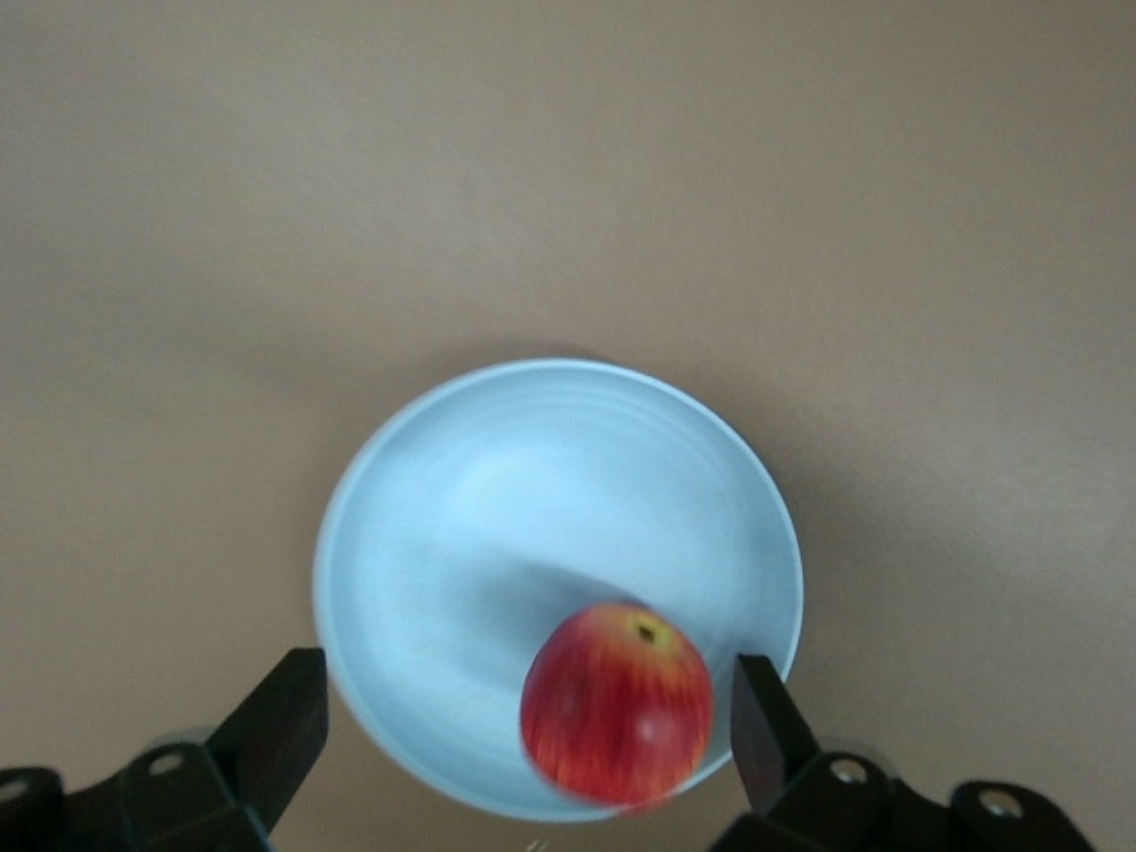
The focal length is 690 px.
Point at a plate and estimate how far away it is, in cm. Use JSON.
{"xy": [480, 517], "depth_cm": 29.5}
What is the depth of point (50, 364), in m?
0.300
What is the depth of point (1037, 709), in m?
0.312
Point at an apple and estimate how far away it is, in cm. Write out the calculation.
Position in the image: (618, 703)
Endpoints: (563, 790), (674, 627)
Apparent size = √((674 - 563)² + (790 - 627)²) = 197 px
Real size ≈ 7.4 cm
Depth = focal length · real size / apparent size = 690 · 7.4 / 197 = 25.9 cm
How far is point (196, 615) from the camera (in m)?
0.316
